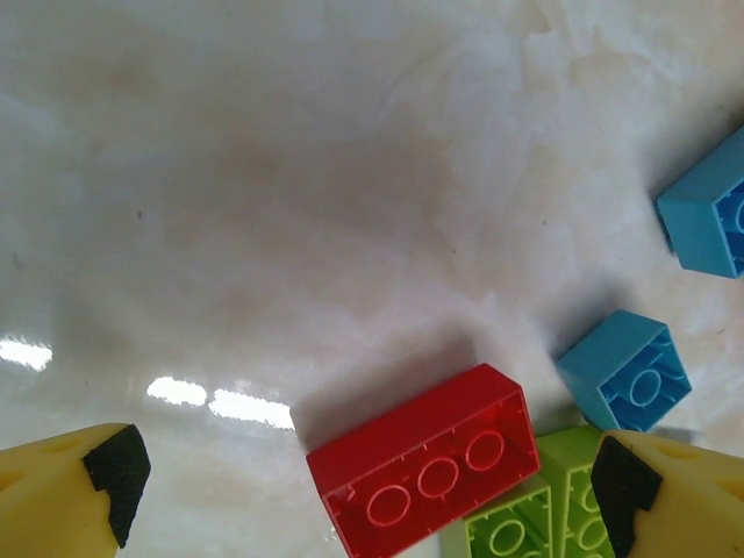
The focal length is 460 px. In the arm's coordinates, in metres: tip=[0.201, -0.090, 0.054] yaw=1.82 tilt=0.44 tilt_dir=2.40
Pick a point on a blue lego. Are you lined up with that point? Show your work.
Blue lego: pixel (623, 374)
Where the gripper would land: (313, 369)
Error right in the image ≈ 0.099 m
Error up in the image ≈ -0.009 m
Image right, in the arm's axes = (cos(yaw), sin(yaw)) = (cos(1.82), sin(1.82)) = (-0.247, 0.969)
Image up, in the arm's axes = (-sin(yaw), cos(yaw)) = (-0.969, -0.247)
Move = error right × image right + error up × image up = 0.099 × (-0.247, 0.969) + (-0.009) × (-0.969, -0.247) = (-0.016, 0.098) m
Target = tip + move = (0.201, -0.090) + (-0.016, 0.098) = (0.185, 0.008) m
Distance to move = √((-0.016)² + 0.098²) = 0.099 m
Lined up (within 0.02 m)? 0.099 ≥ 0.02, so no
